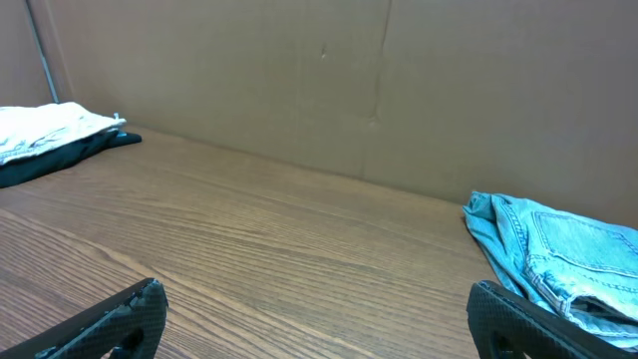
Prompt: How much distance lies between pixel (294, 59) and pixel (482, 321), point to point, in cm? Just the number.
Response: 57.1

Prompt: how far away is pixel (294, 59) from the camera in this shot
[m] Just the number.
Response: 0.590

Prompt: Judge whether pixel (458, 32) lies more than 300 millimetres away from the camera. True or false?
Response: True.

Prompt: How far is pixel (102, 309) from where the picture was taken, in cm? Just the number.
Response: 7.1

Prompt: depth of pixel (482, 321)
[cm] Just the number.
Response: 8.7

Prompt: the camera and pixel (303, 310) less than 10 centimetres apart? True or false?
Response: False.

